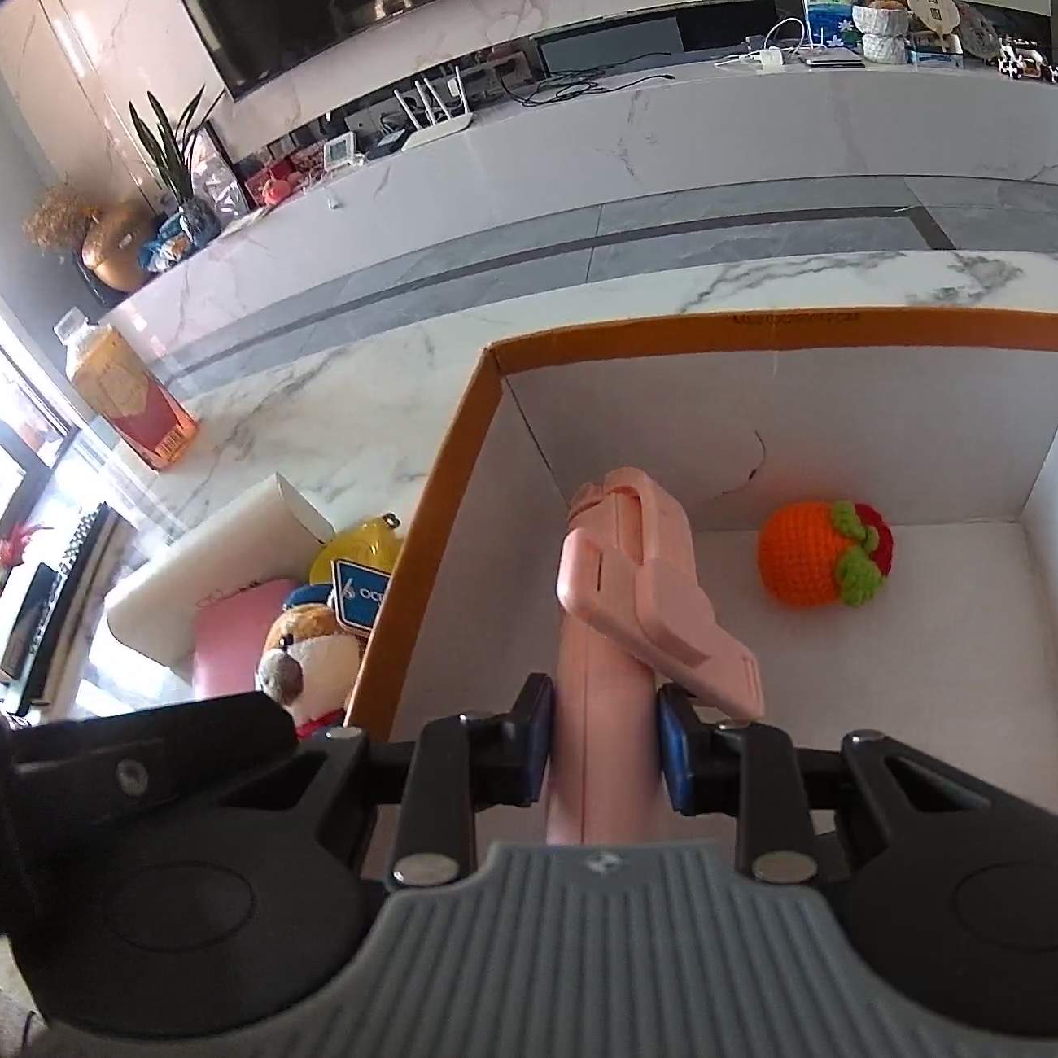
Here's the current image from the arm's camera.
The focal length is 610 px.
1. Should I tell a person facing the camera to turn to their right from the knitted orange fruit at 819,553 to find the plush toy at 308,670?
Yes
2. If the camera swivels sideways, in which direction, left or right, does the knitted orange fruit at 819,553 get centred before it is lost?
Right
3. When passing the plush toy at 308,670 over to the pink gadget at 638,611, does the object travel leftward in the photo?
No
4. Under the convention that brightness falls off with distance from the lens in a depth image, which object shows up more brightly, the plush toy at 308,670 or the pink gadget at 638,611?
The pink gadget
5. Would the pink gadget at 638,611 lead if the pink gadget at 638,611 and the knitted orange fruit at 819,553 got reeled in toward the camera together?
Yes
